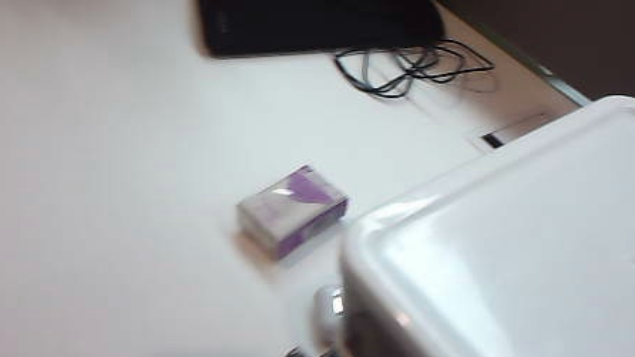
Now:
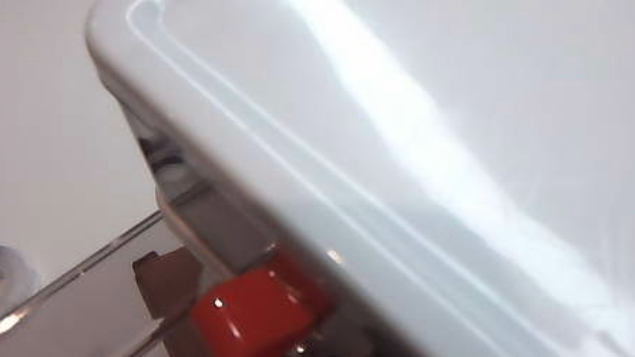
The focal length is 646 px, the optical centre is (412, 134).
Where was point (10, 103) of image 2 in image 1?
[86, 236]
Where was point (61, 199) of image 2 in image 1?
[141, 332]
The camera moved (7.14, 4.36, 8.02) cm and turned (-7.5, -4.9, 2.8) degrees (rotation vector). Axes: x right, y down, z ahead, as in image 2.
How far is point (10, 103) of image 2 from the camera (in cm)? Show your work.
In image 1: (86, 236)
Lens distortion: small
With the camera's turn undone = (86, 236) rotated by (7.5, 4.9, -2.8) degrees = (159, 162)
Parallax in x = 159 - 10 = 149 px
Pixels from centre = 159 - 412 = -253 px
Depth = (focal length * move right - pixels from centre * move ahead) / parallax = (646 * 7.14 - (-253) * 8.02) / 149 = (4612.44 - (-2029.06)) / 149 = 6641.5 / 149 = 44.6 cm
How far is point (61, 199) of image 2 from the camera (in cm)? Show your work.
In image 1: (141, 332)
Lens distortion: small
With the camera's turn undone = (141, 332) rotated by (7.5, 4.9, -2.8) degrees = (218, 249)
Parallax in x = 218 - 61 = 157 px
Pixels from centre = 218 - 412 = -194 px
Depth = (focal length * move right - pixels from centre * move ahead) / parallax = (646 * 7.14 - (-194) * 8.02) / 157 = (4612.44 - (-1555.88)) / 157 = 6168.32 / 157 = 39.3 cm
